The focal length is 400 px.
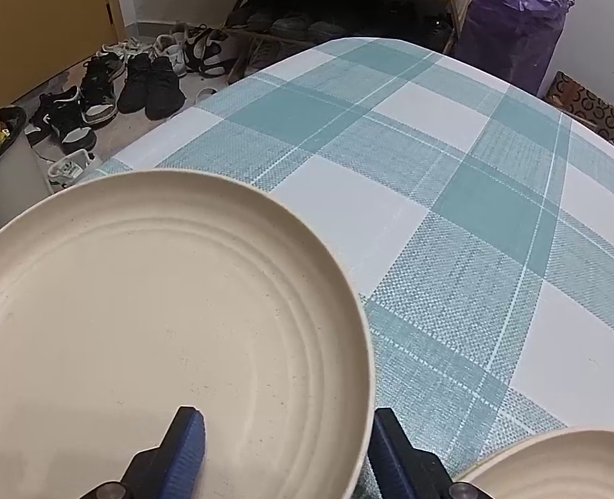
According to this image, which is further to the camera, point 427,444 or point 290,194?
point 290,194

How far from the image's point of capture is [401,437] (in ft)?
0.311

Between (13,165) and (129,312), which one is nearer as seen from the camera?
(129,312)

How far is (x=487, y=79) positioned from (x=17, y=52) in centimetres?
177.5

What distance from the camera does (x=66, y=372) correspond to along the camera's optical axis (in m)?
0.135

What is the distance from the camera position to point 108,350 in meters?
0.144

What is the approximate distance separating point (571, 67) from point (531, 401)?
1.035 meters

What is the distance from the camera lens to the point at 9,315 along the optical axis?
14.7 centimetres

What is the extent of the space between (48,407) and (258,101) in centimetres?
24.0

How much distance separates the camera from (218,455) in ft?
0.397

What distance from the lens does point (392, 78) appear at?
1.056ft

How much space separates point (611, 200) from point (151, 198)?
1.064ft

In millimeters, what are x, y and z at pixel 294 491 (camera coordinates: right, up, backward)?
(-3, -78, -111)

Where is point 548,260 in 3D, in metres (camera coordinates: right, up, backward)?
(0.137, 0.000, -0.195)

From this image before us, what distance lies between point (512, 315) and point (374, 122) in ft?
0.531

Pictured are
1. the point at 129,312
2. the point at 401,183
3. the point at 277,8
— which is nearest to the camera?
the point at 129,312

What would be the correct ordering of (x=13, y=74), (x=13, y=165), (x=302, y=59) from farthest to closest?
(x=13, y=74) > (x=13, y=165) > (x=302, y=59)

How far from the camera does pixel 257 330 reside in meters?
0.152

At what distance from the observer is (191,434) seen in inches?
3.92

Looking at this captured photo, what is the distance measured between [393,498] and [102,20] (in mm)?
2048

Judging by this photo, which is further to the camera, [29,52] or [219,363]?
[29,52]

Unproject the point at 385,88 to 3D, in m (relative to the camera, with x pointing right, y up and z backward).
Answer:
(0.066, 0.136, -0.306)

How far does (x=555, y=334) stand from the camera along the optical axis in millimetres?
164
